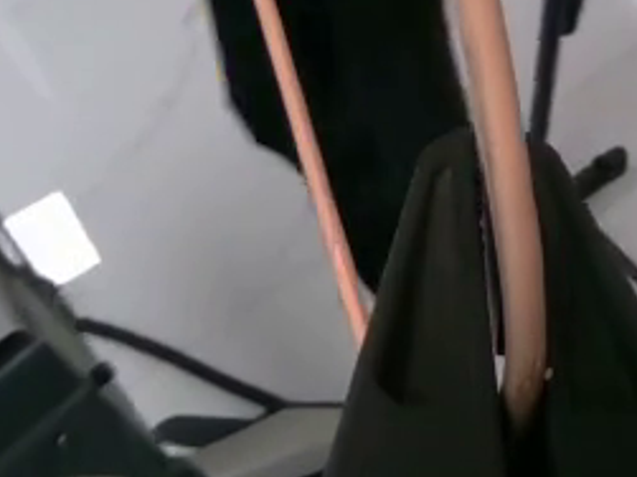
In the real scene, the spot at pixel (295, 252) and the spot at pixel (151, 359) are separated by 0.9 feet, point to point.
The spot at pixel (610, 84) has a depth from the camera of 4.3 feet.
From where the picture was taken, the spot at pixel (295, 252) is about 4.2 feet away.
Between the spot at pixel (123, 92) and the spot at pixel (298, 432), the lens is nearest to the spot at pixel (298, 432).
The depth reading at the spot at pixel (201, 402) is 4.0 feet.
